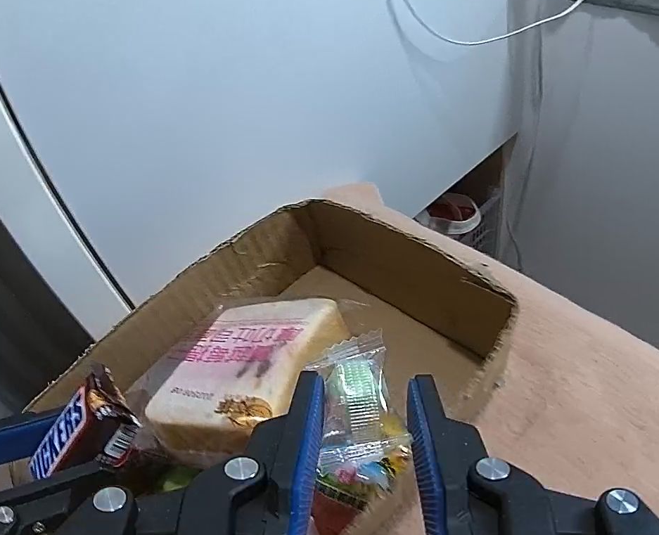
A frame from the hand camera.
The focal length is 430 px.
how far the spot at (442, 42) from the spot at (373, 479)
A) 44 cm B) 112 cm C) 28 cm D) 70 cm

A

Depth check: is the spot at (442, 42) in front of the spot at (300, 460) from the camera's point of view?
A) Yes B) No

B

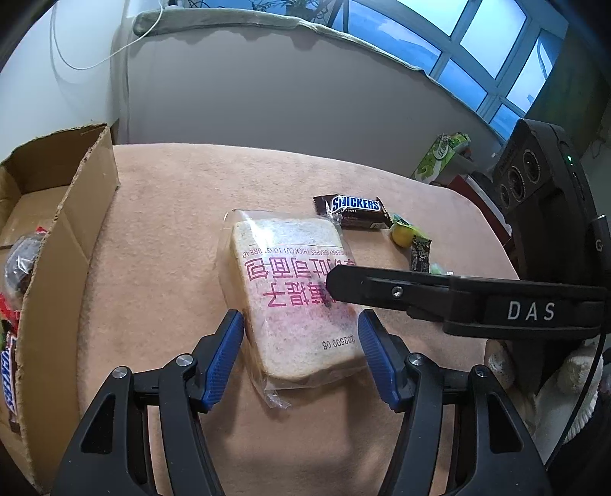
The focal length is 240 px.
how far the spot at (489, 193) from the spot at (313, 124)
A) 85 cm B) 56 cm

A

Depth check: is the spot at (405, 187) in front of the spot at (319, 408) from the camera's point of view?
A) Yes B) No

B

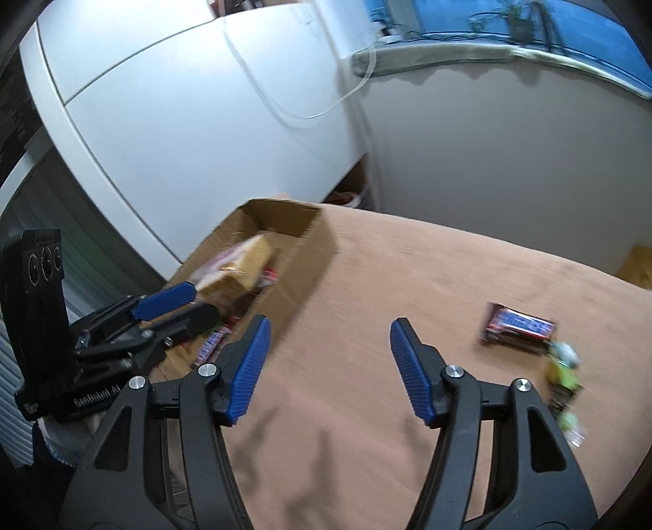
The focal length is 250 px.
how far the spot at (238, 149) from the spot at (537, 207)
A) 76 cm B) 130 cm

A

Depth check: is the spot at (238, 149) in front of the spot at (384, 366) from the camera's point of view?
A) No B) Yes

A

